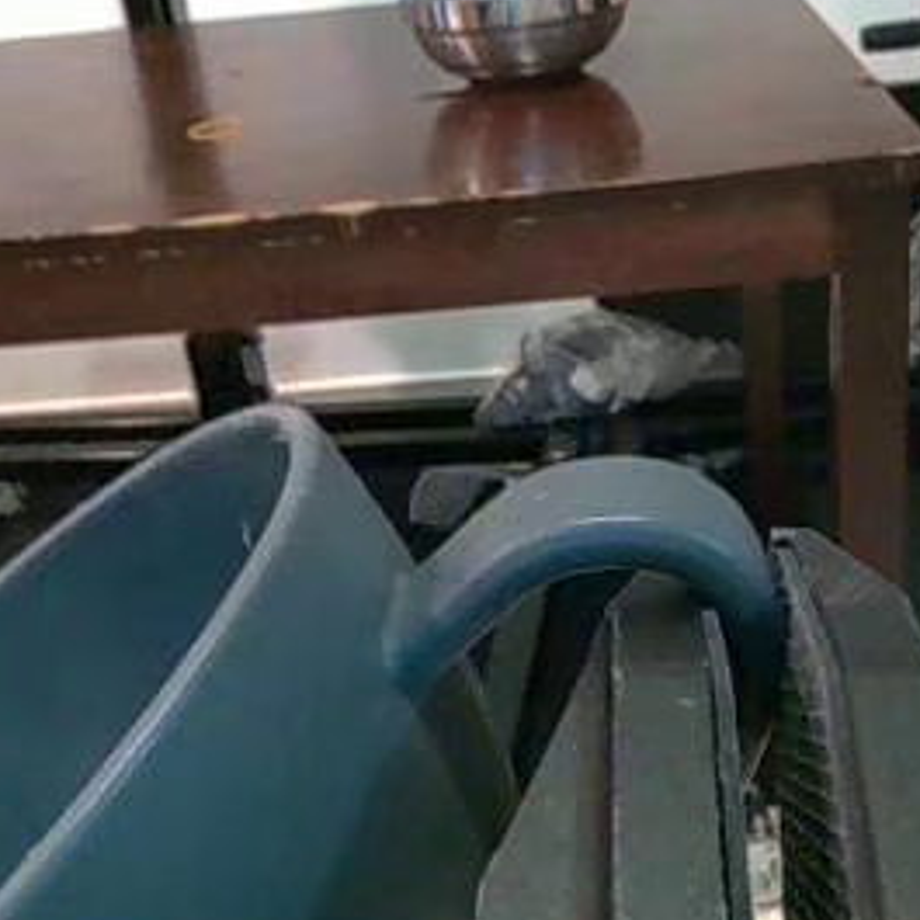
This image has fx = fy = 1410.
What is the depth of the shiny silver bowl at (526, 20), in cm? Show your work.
Actual size ≈ 14.0 cm
Opposite edges: (414, 33), (624, 10)
Size in pixels = sqrt((624 - 414)^2 + (33 - 10)^2) = 211 px
Depth = focal length * actual size / size in pixels = 1410 * 14.0 / 211 = 93.6 cm
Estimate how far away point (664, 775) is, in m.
0.078
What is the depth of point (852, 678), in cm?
8.4
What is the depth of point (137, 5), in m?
1.453
